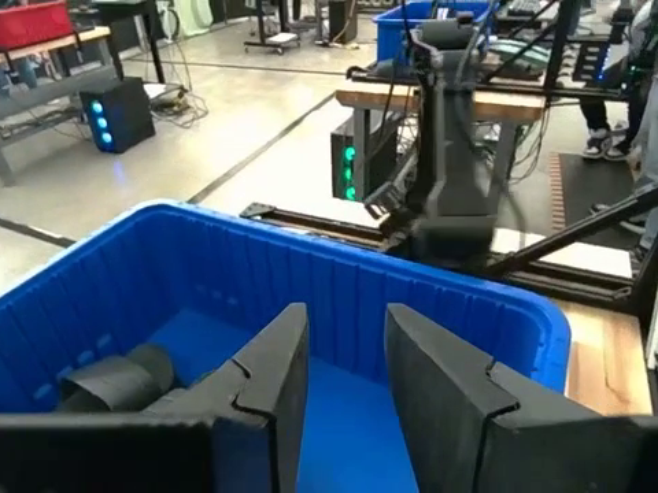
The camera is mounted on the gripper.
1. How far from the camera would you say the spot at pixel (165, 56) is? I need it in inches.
Around 209.3 inches.
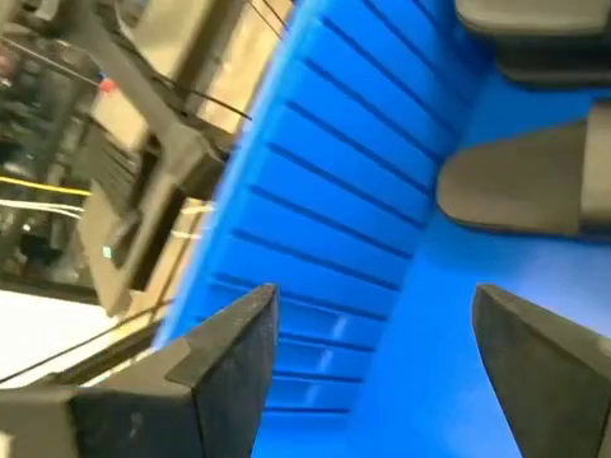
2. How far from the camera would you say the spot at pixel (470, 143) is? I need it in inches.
Around 15.3 inches.
